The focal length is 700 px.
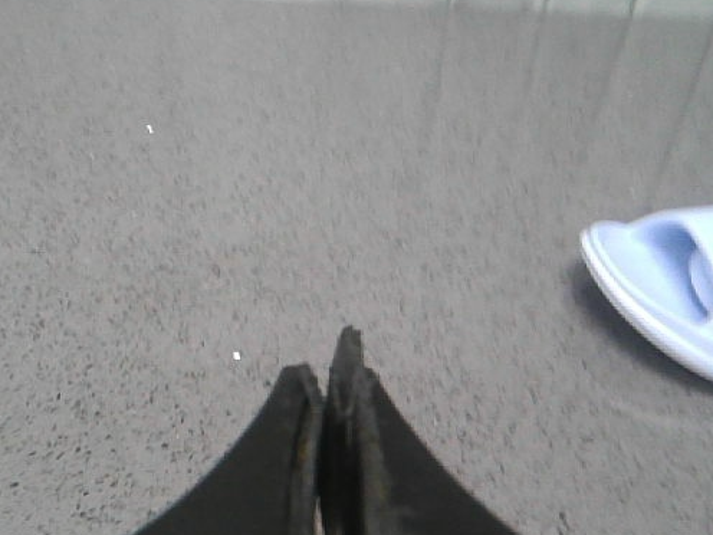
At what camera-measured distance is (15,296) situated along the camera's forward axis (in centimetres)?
33.7

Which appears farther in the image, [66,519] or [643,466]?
[643,466]

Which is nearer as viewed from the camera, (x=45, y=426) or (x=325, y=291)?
(x=45, y=426)

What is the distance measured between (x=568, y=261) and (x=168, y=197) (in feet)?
0.769

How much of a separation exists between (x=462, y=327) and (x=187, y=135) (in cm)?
24.4

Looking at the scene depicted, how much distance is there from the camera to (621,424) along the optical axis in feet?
1.010

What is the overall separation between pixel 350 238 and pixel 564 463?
0.558 feet

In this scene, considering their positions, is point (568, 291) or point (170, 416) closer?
point (170, 416)

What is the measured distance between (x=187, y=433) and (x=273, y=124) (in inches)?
10.93

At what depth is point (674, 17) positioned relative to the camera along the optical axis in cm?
75.7

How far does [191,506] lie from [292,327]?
262 millimetres

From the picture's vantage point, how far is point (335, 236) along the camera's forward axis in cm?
39.9

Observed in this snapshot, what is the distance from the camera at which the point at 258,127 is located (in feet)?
1.631

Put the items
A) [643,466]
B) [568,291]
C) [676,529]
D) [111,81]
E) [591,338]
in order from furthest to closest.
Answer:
[111,81]
[568,291]
[591,338]
[643,466]
[676,529]

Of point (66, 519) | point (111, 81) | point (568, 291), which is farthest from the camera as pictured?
point (111, 81)

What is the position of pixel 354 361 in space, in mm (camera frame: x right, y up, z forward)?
(0, -16, 123)

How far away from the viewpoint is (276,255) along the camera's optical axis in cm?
38.1

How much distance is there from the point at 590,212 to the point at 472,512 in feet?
1.293

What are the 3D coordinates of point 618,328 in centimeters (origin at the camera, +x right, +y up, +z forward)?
(13.0, -3.0, 35.8)

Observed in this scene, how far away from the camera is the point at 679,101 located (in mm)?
590

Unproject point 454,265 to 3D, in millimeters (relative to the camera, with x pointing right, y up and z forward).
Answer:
(54, 1, 387)

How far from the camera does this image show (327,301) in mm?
354

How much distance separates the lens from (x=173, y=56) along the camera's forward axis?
0.582 meters
